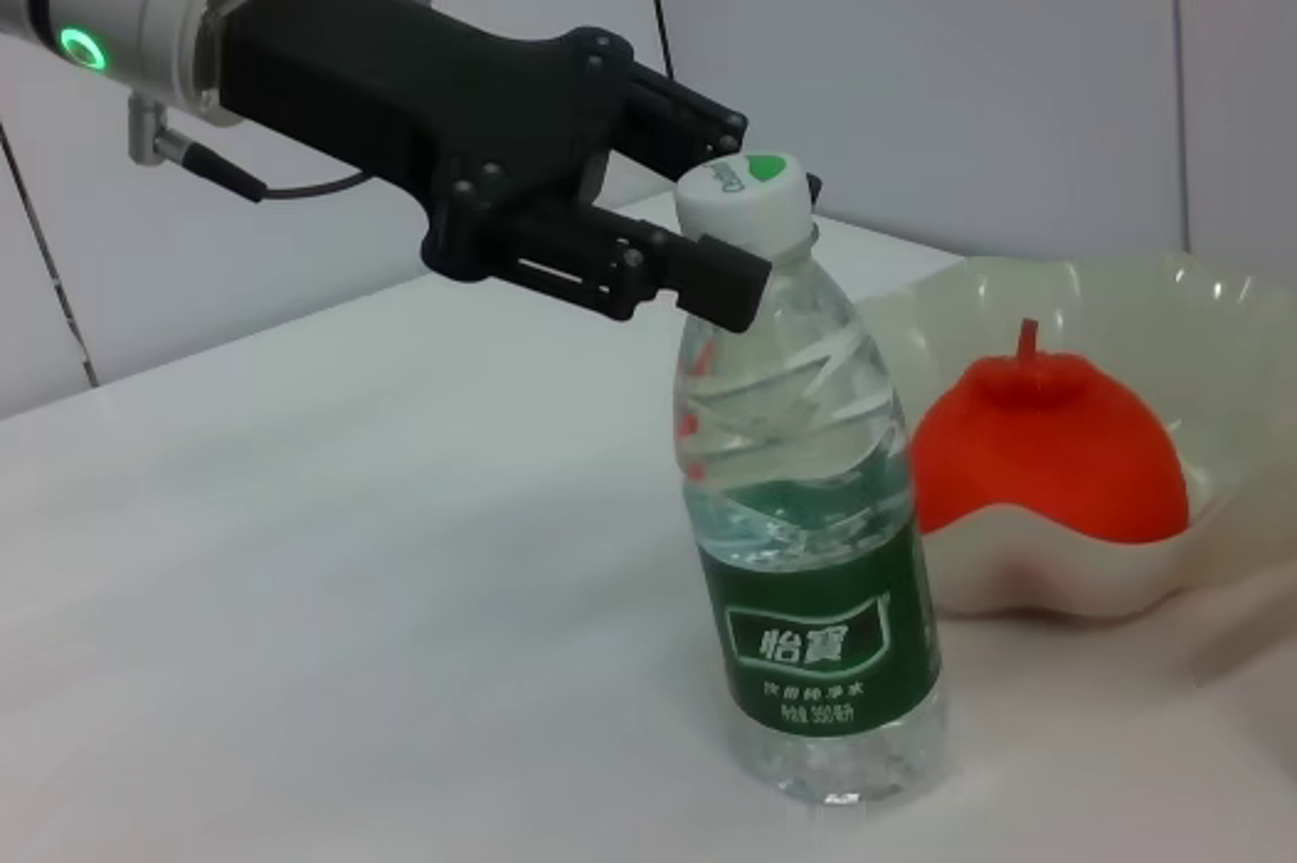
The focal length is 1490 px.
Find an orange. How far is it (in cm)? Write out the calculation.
Location: (1049, 462)
Edge pixels: (921, 423), (1170, 436)
Span in pixels = √((1170 - 921)² + (436 - 423)²) = 249 px
Actual span ≈ 7.6 cm
Depth = focal length × actual span / span in pixels = 1490 × 7.6 / 249 = 45.5 cm
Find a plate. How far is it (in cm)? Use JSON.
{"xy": [1187, 314], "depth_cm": 56.5}
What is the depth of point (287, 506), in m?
0.66
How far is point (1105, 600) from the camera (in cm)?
44.7
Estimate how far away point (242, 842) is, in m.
0.45
